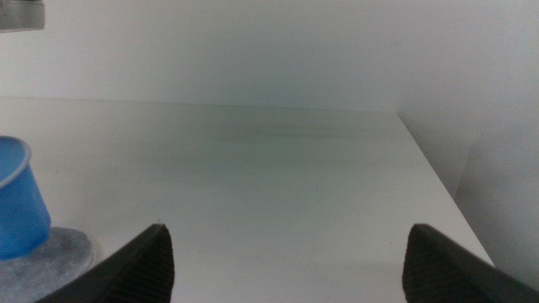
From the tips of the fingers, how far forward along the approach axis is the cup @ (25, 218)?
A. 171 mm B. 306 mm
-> A
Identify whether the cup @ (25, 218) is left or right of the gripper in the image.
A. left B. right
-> A
